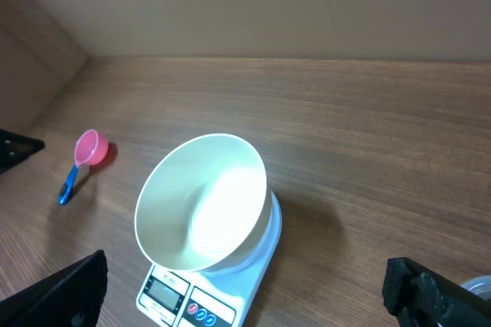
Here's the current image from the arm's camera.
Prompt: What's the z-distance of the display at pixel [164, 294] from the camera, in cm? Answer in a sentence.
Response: The display at pixel [164, 294] is at a depth of 37.7 centimeters.

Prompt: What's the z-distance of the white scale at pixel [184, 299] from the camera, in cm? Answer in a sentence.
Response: The white scale at pixel [184, 299] is at a depth of 36.1 centimeters.

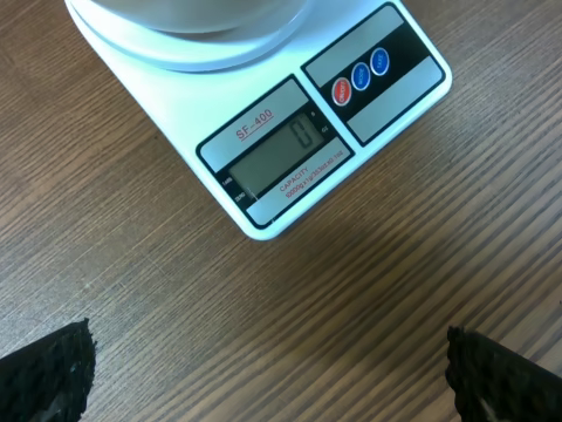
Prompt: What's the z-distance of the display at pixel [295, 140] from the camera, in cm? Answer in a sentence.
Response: The display at pixel [295, 140] is at a depth of 20.4 centimeters.

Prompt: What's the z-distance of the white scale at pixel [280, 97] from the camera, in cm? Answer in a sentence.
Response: The white scale at pixel [280, 97] is at a depth of 20.4 centimeters.

